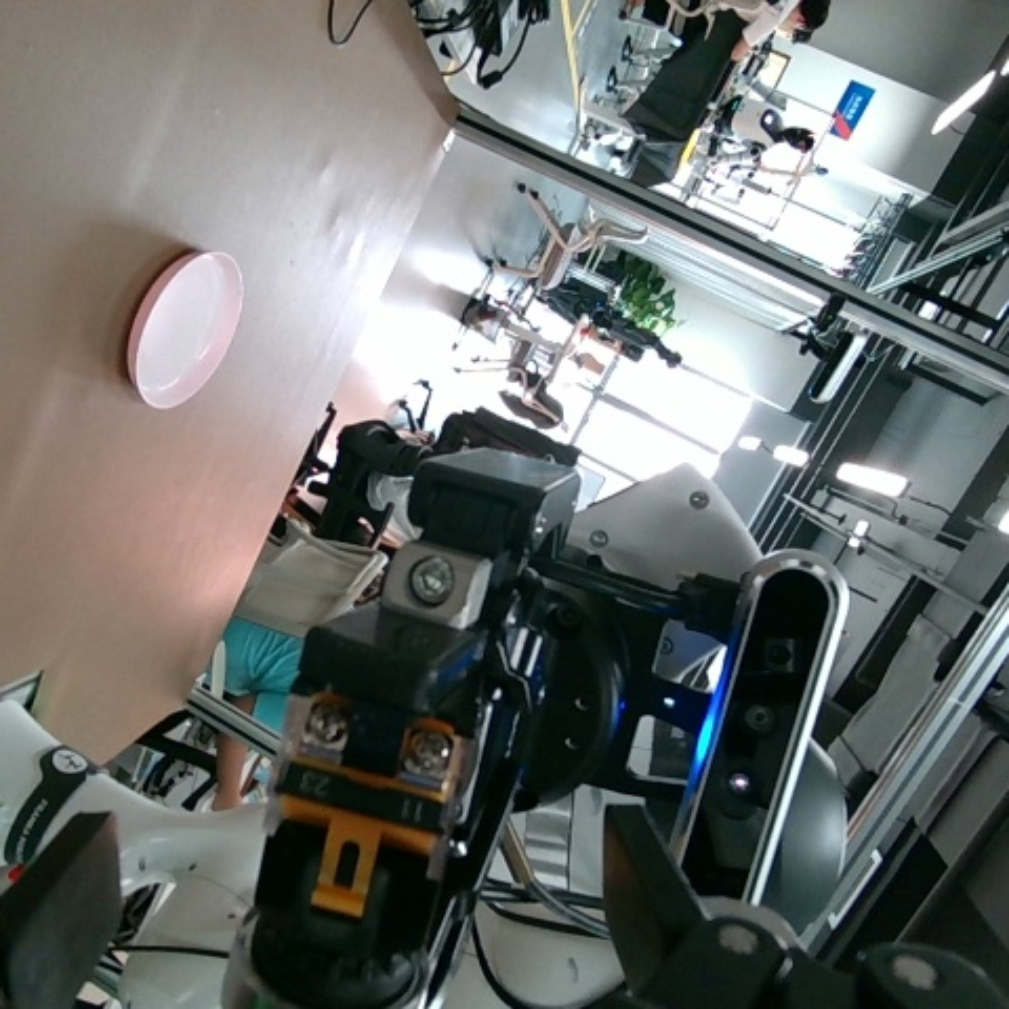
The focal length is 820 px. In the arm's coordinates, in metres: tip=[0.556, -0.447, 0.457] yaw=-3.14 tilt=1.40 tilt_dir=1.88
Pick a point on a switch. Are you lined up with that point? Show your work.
Switch: at (373, 831)
Going straight down, the gripper lands at: (367, 821)
Error right in the image ≈ -0.001 m
Error up in the image ≈ -0.002 m
Image right, in the arm's axes = (cos(yaw), sin(yaw)) = (cos(-3.14), sin(-3.14)) = (-1.000, -0.002)
Image up, in the arm's axes = (-sin(yaw), cos(yaw)) = (0.002, -1.000)
Move = error right * image right + error up * image up = -0.001 * (-1.000, -0.002) + (-0.002) * (0.002, -1.000) = (0.001, 0.002) m
Target = tip + move = (0.556, -0.447) + (0.001, 0.002) = (0.557, -0.445) m
Length of the move = sqrt(0.001^2 + 0.002^2) = 0.002 m
Lined up (within 0.02 m)? 0.002 < 0.02, so yes
